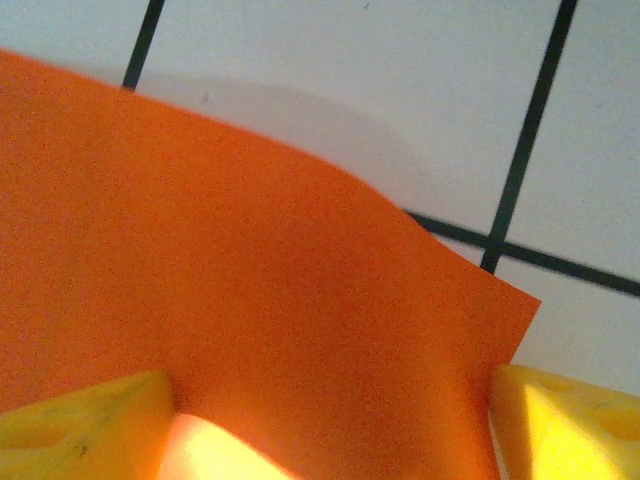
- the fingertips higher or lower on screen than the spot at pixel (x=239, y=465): Higher
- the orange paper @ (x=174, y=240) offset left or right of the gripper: Left by 3.9 centimetres
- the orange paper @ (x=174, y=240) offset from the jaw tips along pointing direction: 2.1 centimetres
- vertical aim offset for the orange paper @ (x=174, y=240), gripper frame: Up by 2.9 centimetres
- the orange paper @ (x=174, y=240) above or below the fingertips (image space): Above
